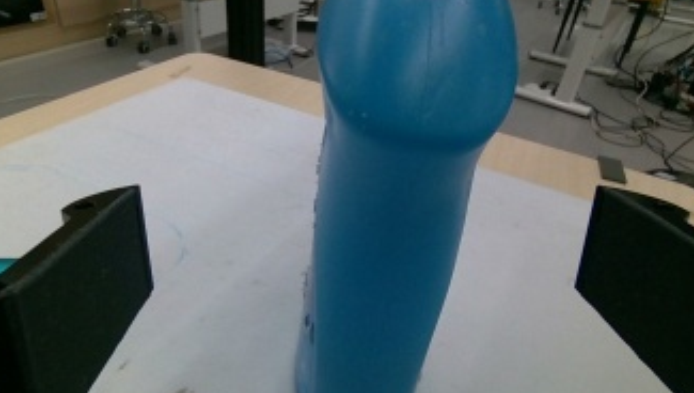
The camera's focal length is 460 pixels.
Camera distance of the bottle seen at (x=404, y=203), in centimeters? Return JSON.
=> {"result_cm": 10.9}
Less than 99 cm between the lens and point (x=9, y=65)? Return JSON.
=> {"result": false}
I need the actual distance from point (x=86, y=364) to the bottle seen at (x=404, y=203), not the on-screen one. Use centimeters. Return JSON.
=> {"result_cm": 7.1}
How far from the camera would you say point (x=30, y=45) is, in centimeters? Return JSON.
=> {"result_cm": 219.5}
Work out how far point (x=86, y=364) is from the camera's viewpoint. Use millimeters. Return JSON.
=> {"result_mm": 72}
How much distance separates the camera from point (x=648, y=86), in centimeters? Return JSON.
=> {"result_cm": 248.7}
